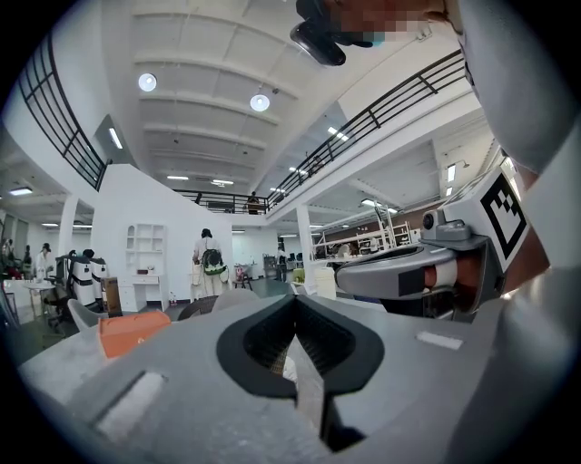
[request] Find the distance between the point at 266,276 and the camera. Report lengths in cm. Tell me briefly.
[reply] In camera coordinates, the point at 266,276 has a depth of 625.5 cm.
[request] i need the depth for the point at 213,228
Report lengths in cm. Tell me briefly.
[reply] The camera is separated from the point at 213,228 by 331.6 cm.
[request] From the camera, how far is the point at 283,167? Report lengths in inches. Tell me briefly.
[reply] Along the camera's viewing axis, the point at 283,167 is 288.7 in out.
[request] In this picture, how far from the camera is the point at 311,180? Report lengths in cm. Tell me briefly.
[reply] Relative to the camera, the point at 311,180 sits at a depth of 344.7 cm.
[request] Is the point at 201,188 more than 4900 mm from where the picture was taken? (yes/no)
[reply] yes
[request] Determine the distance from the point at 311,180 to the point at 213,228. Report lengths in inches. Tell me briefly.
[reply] Measured in 3D, the distance from the point at 311,180 to the point at 213,228 is 112.7 in.
